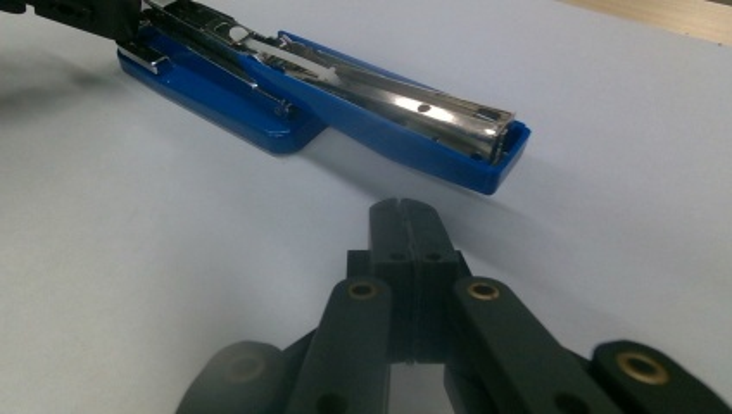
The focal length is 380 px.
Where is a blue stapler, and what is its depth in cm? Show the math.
Pixel: (275, 87)
Opposite edges: (302, 145), (336, 53)
Apparent span = √((336 − 302)² + (145 − 53)²) = 98 px
Real span ≈ 4.0 cm
Depth = focal length × real span ÷ apparent span = 380 × 4.0 ÷ 98 = 15.5 cm
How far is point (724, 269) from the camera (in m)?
0.123
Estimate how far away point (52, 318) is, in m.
0.123
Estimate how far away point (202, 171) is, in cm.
15.9
